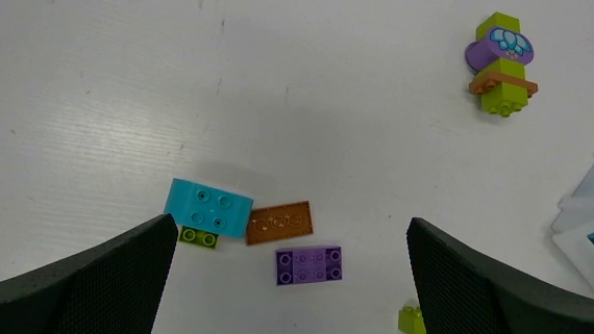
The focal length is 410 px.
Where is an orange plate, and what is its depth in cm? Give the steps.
Position in the image: (285, 221)
Edges: (274, 206), (280, 240)
Size in pixels = √((280 - 274)² + (240 - 206)²) = 35 px
Physical size ≈ 3.2 cm
Depth = focal length · physical size / size in pixels = 410 · 3.2 / 35 = 37.5 cm
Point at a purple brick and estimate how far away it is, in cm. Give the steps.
Position in the image: (311, 264)
Edges: (277, 267), (340, 262)
Size in pixels = √((340 - 277)² + (267 - 262)²) = 63 px
Physical size ≈ 6.0 cm
Depth = focal length · physical size / size in pixels = 410 · 6.0 / 63 = 39.0 cm
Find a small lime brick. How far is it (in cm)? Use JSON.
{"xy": [410, 316], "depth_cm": 39.6}
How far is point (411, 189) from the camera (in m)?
0.43
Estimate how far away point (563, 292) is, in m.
0.08
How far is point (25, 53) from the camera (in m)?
0.33
